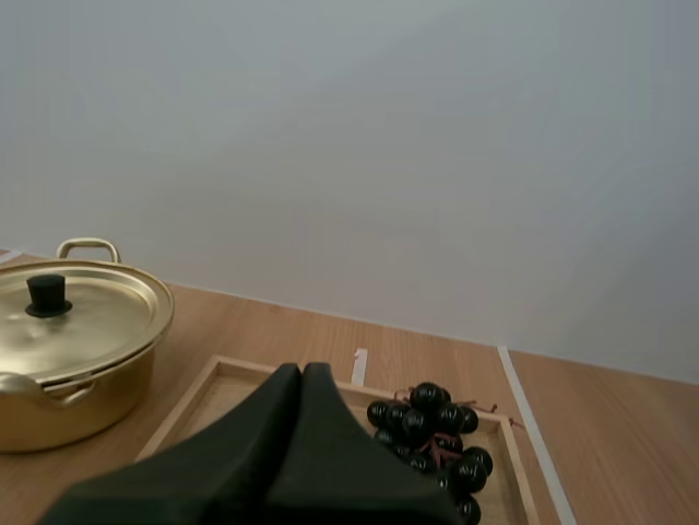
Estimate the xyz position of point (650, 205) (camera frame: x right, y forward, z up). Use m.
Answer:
(0.298, 0.421, 0.061)

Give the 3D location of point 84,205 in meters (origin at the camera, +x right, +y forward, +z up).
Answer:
(-0.316, 0.496, 0.072)

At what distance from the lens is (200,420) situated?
1.061 ft

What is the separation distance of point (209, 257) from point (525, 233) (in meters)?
0.359

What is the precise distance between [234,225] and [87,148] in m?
0.181

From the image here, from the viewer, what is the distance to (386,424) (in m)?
0.320

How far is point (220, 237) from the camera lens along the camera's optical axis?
19.37 inches

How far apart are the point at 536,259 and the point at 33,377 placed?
0.447m

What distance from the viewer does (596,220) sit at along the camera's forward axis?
434 mm

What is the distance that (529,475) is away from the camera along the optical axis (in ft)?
1.094

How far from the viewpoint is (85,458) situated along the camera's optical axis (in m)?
0.288

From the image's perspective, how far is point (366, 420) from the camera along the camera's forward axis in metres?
0.350

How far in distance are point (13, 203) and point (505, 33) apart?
1.888 feet

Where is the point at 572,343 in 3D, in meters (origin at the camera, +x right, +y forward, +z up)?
(0.257, 0.493, -0.091)

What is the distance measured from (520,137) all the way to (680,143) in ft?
0.481

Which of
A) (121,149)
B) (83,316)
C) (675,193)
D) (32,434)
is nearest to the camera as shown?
(32,434)

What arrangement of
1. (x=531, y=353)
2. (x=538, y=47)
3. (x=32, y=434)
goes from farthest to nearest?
(x=531, y=353)
(x=538, y=47)
(x=32, y=434)

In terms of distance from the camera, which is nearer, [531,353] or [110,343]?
[110,343]

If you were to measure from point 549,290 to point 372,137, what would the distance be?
257mm

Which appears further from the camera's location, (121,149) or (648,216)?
(121,149)

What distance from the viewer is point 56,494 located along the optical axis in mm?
263

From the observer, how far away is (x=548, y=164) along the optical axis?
41.7 centimetres

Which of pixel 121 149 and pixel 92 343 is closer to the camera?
pixel 92 343
